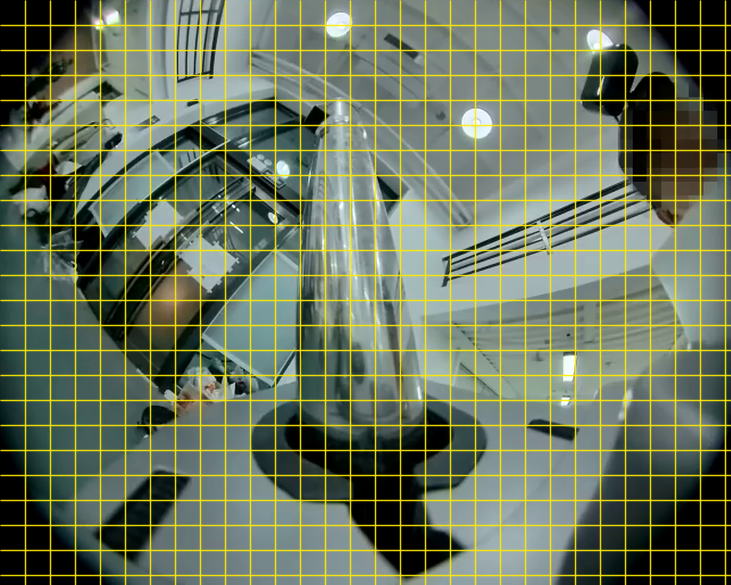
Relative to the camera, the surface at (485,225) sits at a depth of two hundred eighty-two centimetres.
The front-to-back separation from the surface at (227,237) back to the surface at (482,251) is seventy-five centimetres.
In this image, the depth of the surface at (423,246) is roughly two hundred seventy-eight centimetres.
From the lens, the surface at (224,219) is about one hundred sixty-two centimetres away.
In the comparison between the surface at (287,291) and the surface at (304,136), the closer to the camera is the surface at (287,291).
